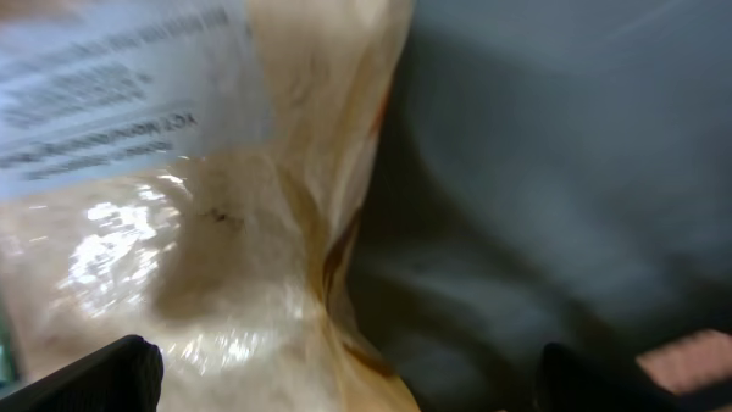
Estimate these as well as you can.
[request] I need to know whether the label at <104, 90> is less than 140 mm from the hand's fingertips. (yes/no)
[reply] Yes.
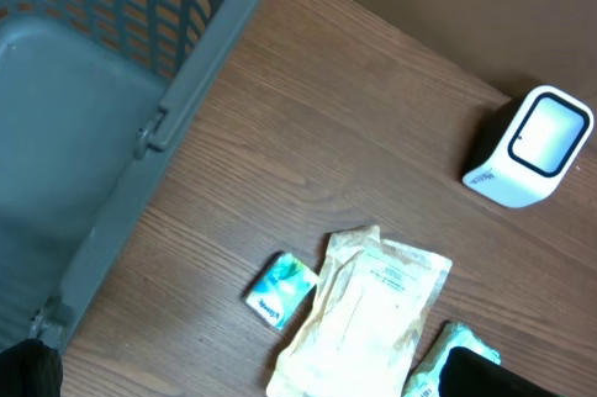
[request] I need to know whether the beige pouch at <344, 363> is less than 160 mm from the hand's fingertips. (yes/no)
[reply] No.
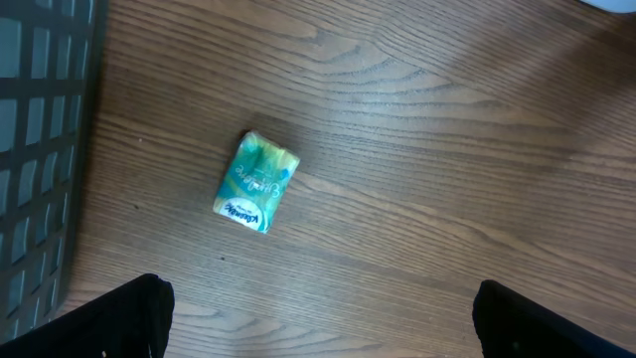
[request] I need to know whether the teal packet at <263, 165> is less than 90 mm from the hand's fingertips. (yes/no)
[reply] No.
